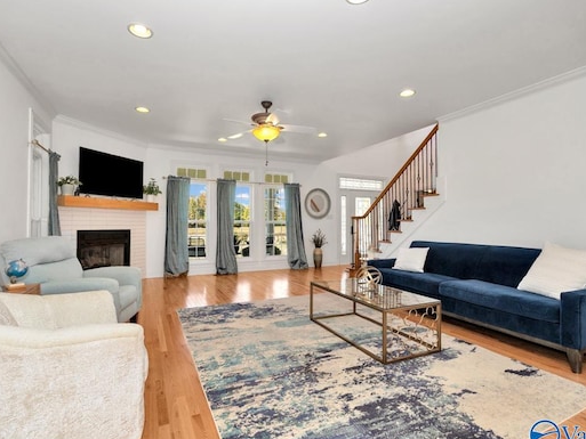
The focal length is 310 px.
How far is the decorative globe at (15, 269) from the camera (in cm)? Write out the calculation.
Edges: (17, 259), (17, 283)
Physical span ~ 17.9 cm
Span in pixels = 283 - 259 = 24 px
Depth = focal length * physical span / span in pixels = 310 * 17.9 / 24 = 231.2 cm
